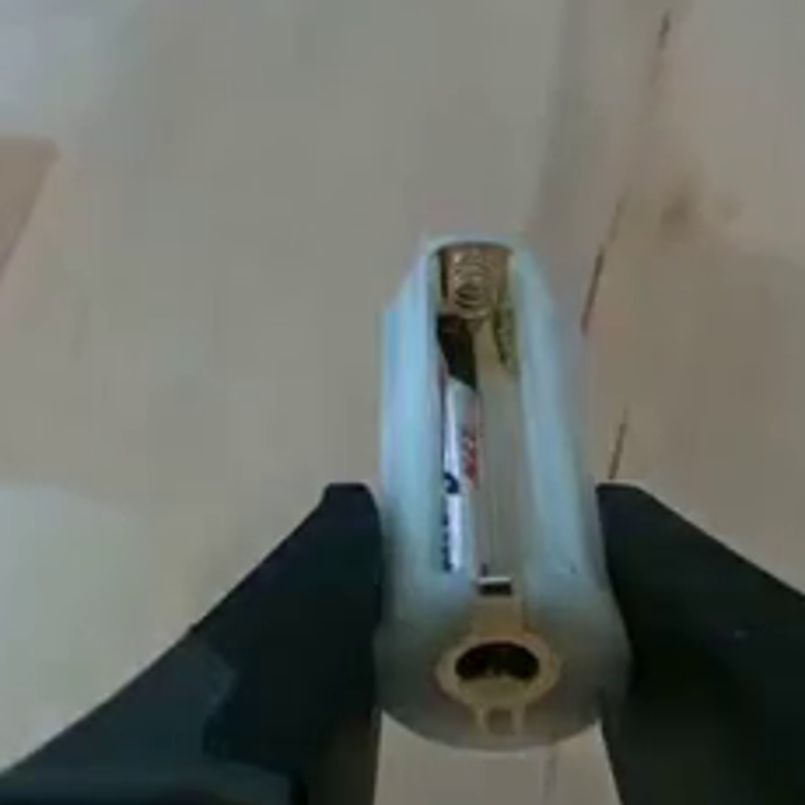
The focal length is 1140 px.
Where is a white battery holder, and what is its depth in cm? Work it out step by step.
Position in the image: (484, 498)
Edges: (376, 496), (593, 493)
Apparent size = sqrt((593 - 376)^2 + (496 - 493)^2) = 217 px
Actual size ≈ 1.9 cm
Depth = focal length * actual size / apparent size = 1140 * 1.9 / 217 = 10.0 cm
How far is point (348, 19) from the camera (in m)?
0.219
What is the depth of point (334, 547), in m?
0.090
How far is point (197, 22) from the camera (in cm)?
22.3
